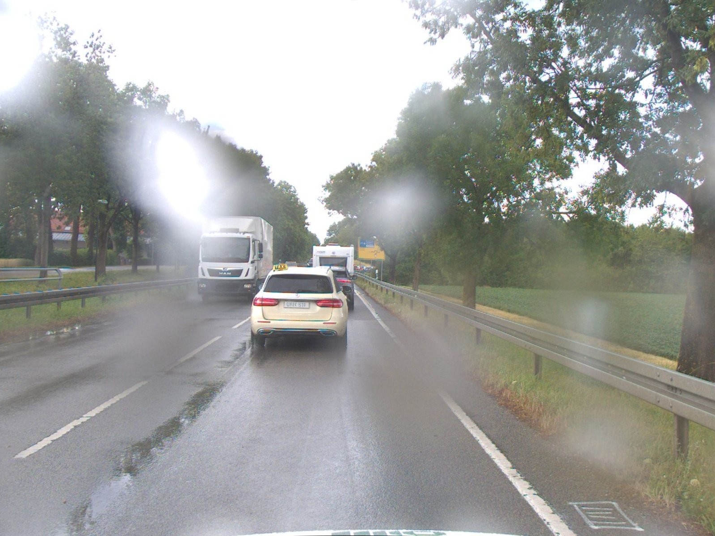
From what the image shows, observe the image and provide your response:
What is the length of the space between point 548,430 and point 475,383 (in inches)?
109

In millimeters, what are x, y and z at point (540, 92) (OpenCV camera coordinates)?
(3275, -2985, 12898)

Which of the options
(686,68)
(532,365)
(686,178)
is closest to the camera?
(686,68)

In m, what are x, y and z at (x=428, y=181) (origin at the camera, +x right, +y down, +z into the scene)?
(2.92, -3.38, 29.66)

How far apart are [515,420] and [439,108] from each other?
21176mm

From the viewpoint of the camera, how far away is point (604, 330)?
3241 cm

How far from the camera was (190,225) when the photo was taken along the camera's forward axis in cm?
5727

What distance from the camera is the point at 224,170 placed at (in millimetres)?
58011

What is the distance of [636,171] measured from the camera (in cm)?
1042

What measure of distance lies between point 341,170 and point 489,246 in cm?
4118

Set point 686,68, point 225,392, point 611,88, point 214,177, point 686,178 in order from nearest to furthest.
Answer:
1. point 686,68
2. point 225,392
3. point 686,178
4. point 611,88
5. point 214,177

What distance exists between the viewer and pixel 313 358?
491 inches

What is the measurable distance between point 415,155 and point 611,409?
20.6 meters

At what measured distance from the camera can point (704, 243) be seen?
1183cm

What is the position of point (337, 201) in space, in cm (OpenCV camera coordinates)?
(-190, -601, 6805)

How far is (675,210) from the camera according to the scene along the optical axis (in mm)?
16070

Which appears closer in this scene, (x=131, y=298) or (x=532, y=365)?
(x=532, y=365)

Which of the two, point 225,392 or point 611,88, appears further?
point 611,88

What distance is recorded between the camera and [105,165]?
37406mm

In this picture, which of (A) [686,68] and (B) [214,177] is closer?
(A) [686,68]

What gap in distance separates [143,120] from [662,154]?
136 ft

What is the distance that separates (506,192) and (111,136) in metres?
23.5

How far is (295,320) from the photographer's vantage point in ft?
41.9
